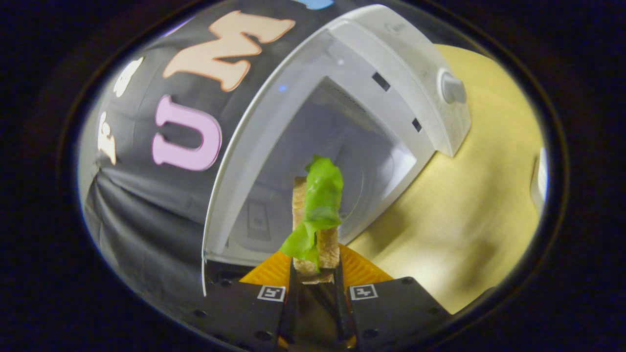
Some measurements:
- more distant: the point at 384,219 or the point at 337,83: The point at 384,219
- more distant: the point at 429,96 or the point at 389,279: The point at 429,96
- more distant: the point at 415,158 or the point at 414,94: The point at 415,158
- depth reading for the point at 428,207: 18.3 centimeters
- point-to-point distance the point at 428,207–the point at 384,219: 8.0 centimeters
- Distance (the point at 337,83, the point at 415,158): 15.3 centimeters
